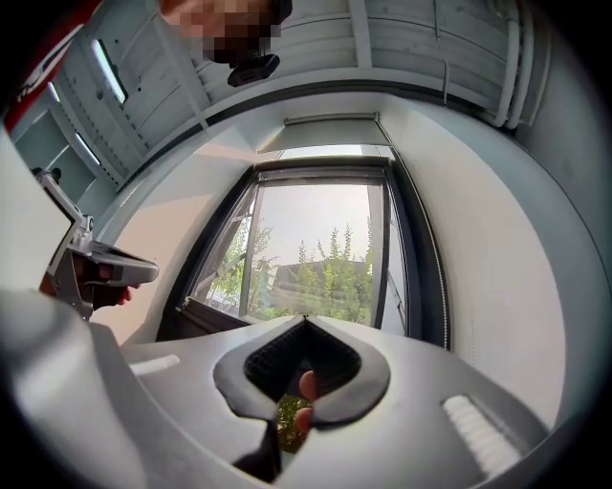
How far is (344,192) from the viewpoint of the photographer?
70.8 centimetres

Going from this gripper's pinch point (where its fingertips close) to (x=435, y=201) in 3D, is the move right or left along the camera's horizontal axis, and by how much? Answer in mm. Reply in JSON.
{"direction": "right", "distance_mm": 360}

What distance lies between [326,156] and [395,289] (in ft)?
2.138

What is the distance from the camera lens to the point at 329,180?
0.713 metres

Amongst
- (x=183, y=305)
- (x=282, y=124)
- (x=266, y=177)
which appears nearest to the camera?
(x=183, y=305)

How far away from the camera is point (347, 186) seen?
27.89 inches

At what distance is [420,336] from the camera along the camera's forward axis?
23.6cm

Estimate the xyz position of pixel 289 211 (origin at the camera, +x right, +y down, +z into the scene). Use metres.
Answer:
(-0.084, -0.174, 0.758)

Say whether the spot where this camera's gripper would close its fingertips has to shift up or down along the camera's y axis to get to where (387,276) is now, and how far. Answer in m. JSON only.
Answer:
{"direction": "down", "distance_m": 0.077}

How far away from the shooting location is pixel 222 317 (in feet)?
1.226

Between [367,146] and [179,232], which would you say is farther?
[367,146]

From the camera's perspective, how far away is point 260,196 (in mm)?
791

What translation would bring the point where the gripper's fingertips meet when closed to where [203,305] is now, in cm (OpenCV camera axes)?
(-32.3, 14.5, 29.0)

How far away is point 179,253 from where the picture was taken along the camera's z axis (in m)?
0.409

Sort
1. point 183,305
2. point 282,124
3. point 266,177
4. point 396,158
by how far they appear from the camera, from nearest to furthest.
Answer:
point 183,305, point 396,158, point 266,177, point 282,124

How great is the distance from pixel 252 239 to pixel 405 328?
2.447ft

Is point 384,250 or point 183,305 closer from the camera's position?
point 183,305

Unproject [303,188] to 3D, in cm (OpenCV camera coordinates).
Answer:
(-0.8, -30.3, 76.2)

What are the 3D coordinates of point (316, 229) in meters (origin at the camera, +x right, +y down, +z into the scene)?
(0.059, -0.072, 0.711)

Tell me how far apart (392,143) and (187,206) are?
0.937 metres

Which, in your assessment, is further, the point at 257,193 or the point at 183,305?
the point at 257,193

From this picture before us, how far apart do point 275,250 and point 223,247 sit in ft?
0.841

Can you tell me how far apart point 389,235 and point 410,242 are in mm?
224

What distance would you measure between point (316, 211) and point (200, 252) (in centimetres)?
55.1

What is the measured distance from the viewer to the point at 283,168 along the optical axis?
2.337 feet

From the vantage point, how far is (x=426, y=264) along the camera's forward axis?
0.301 meters

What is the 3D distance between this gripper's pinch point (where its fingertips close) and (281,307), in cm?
65.1
